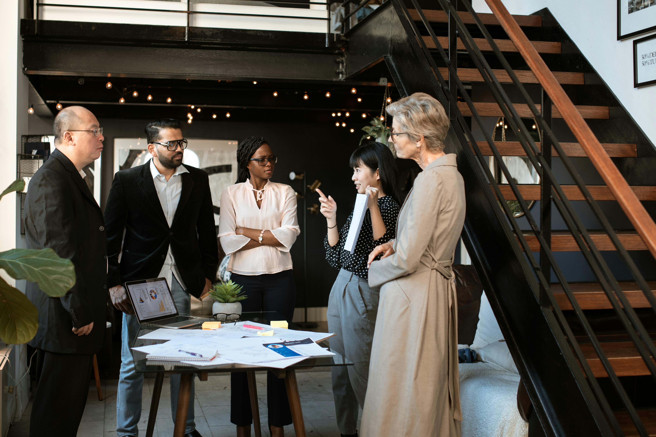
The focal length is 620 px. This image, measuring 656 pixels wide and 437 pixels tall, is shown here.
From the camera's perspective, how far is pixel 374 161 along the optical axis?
3.33 m

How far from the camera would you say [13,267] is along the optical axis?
5.01ft

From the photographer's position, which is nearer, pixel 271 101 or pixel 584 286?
pixel 584 286

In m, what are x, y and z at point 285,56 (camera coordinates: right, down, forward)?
(-0.34, -1.27, 4.77)

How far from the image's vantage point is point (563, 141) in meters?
4.18

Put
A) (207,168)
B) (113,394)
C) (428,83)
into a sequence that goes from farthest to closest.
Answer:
(207,168), (113,394), (428,83)

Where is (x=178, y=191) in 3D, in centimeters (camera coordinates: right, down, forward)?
(-89, -16, 365)

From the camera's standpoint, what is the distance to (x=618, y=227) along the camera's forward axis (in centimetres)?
391

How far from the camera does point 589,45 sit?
14.0 ft

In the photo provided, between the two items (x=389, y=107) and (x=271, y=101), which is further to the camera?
(x=271, y=101)

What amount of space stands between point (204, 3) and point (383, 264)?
11.7ft

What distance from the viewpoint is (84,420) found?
14.3 feet

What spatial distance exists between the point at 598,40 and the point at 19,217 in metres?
4.25

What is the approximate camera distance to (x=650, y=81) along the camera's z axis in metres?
3.72

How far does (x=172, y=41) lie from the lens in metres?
4.52

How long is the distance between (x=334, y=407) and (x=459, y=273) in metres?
1.40

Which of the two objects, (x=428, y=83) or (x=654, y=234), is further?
(x=428, y=83)

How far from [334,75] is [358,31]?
43 cm

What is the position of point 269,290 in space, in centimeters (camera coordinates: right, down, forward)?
(-35, 43, 368)

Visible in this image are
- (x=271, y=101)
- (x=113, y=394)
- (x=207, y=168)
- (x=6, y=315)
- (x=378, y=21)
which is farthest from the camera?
(x=207, y=168)

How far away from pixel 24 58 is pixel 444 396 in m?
3.73

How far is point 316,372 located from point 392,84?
9.08 ft

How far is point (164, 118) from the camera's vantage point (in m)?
5.21
